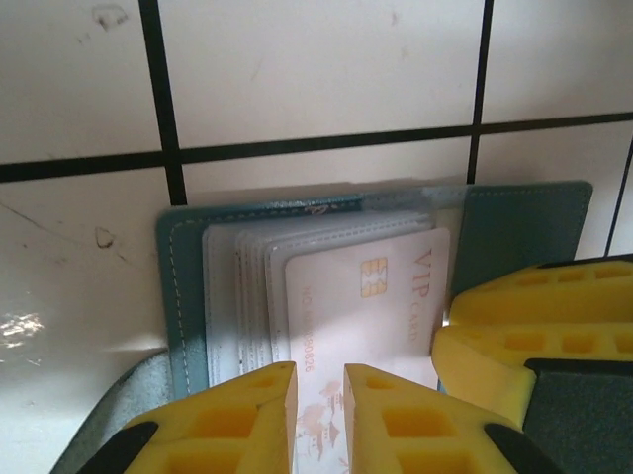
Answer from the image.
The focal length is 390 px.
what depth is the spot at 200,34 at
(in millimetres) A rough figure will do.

89mm.

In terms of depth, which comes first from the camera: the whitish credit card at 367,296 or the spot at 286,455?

The spot at 286,455.

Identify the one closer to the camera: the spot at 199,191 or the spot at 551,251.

The spot at 199,191.

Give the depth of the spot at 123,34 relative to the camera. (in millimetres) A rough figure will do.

83mm.

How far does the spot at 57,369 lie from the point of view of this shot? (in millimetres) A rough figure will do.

98mm.

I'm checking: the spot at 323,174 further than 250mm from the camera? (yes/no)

No.

